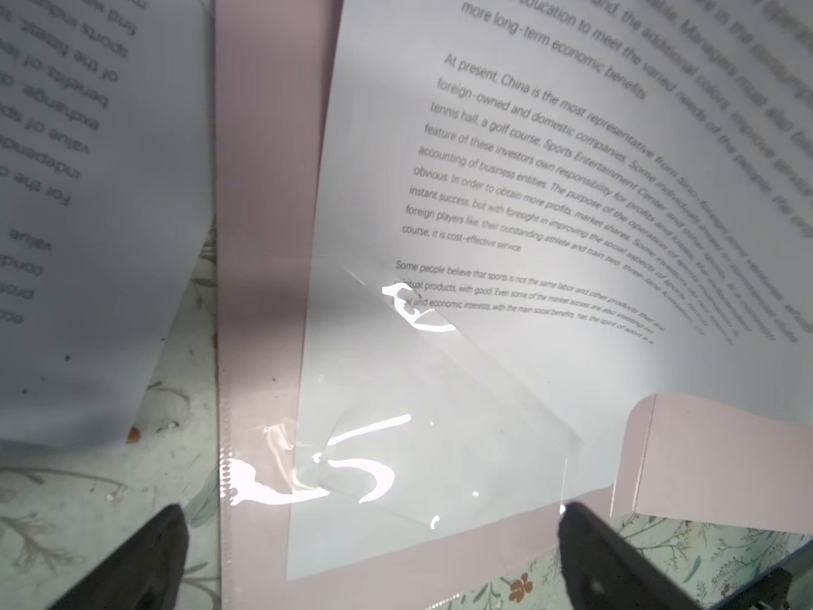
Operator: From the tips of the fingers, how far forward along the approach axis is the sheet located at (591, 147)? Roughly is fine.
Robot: About 10cm along the axis.
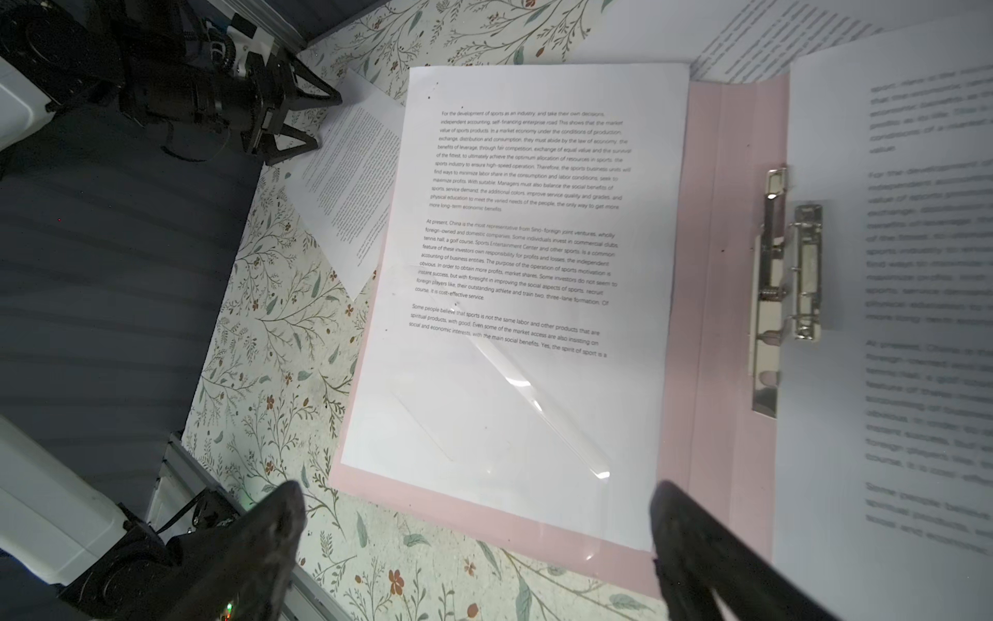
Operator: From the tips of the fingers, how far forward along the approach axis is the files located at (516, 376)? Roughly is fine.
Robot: About 16cm along the axis.
